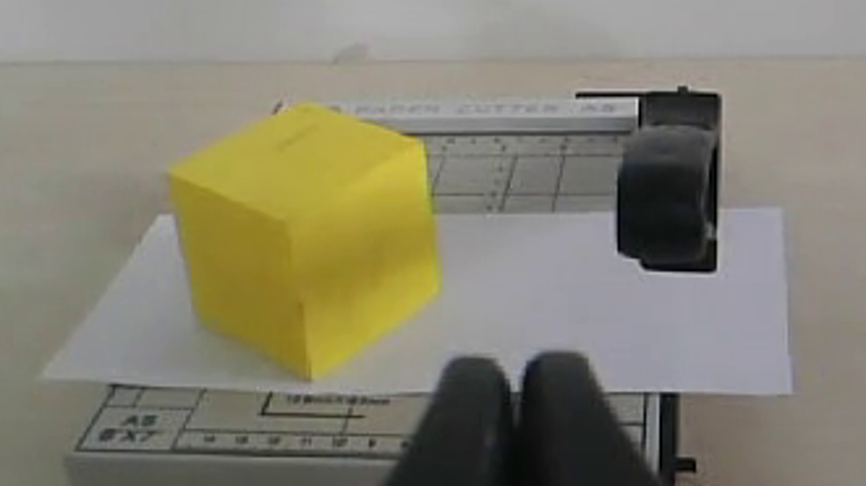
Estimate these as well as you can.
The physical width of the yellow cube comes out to 8.2 centimetres.
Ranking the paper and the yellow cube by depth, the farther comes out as the paper.
